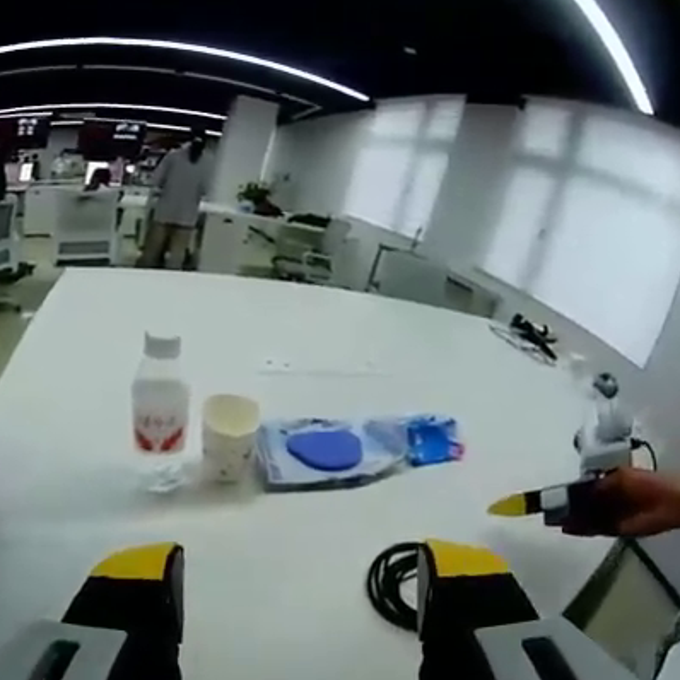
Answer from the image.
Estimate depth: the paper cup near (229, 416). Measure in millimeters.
387 mm or so.

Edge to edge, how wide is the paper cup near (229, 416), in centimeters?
I'd estimate 5.4 cm.

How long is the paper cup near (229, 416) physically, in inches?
I'd say 3.8 in.

